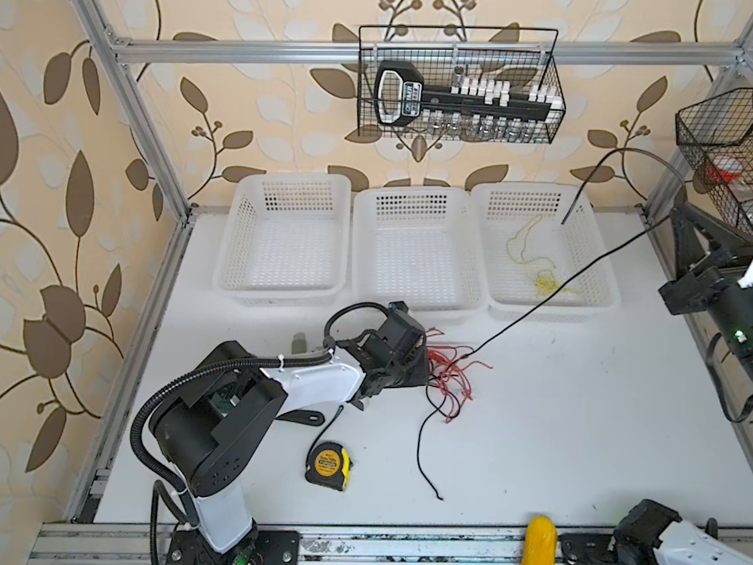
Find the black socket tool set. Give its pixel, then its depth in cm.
(402, 96), 85.6 cm
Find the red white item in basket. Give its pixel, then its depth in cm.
(727, 169), 81.4 cm
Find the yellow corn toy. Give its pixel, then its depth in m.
(539, 545), 0.734 m
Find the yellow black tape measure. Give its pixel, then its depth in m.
(329, 465), 0.813 m
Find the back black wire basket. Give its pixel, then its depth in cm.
(416, 84), 83.4 cm
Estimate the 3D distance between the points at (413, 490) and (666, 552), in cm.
36.7
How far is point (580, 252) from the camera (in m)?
1.080
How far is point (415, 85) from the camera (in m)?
0.834
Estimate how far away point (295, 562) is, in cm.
74.4
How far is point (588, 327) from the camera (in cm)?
100.9
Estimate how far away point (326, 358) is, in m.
0.607
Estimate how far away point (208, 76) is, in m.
0.992
